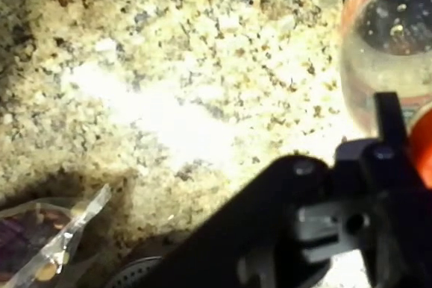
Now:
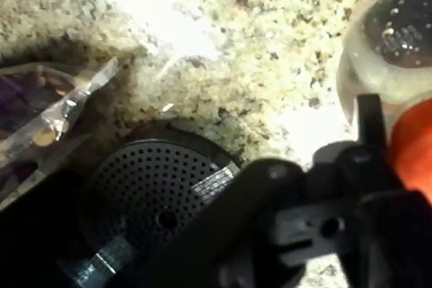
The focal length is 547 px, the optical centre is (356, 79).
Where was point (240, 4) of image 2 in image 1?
[217, 116]
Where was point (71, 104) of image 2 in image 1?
[68, 236]
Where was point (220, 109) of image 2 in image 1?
hidden
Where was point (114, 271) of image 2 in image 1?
out of view
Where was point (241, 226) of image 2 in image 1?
on the gripper
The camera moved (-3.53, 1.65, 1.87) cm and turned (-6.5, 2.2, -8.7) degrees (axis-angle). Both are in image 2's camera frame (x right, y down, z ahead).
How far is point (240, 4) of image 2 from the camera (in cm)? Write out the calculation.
In image 1: (217, 116)
Lens distortion: small
With the camera's turn undone = (217, 116) rotated by (6.5, -2.2, 8.7) degrees = (195, 31)
Disparity in x = 195 - 240 = -45 px
Pixels from centre = 195 - 356 = -161 px
Depth = (focal length * move right - pixels from centre * move ahead) / disparity = (547 * (-3.53) - (-161) * 1.87) / (-45) = (-1930.91 - (-301.07)) / (-45) = -1629.84 / (-45) = 36.2 cm
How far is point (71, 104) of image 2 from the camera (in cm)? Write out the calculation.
In image 1: (68, 236)
Lens distortion: small
With the camera's turn undone = (68, 236) rotated by (6.5, -2.2, 8.7) degrees = (31, 127)
Disparity in x = 31 - 71 = -40 px
Pixels from centre = 31 - 356 = -325 px
Depth = (focal length * move right - pixels from centre * move ahead) / disparity = (547 * (-3.53) - (-325) * 1.87) / (-40) = (-1930.91 - (-607.75)) / (-40) = -1323.16 / (-40) = 33.1 cm
